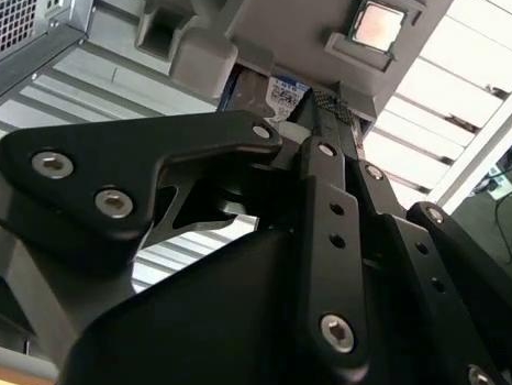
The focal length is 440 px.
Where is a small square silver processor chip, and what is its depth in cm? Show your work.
Position in the image: (377, 28)
Edge pixels: (356, 18), (398, 34)
Size in the image = sqrt((398 - 356)**2 + (34 - 18)**2) = 45 px
Physical size ~ 3.5 cm
Distance = focal length * physical size / size in the image = 440 * 3.5 / 45 = 34.2 cm
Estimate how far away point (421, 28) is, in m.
0.346
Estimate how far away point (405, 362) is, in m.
0.072
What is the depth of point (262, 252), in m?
0.081
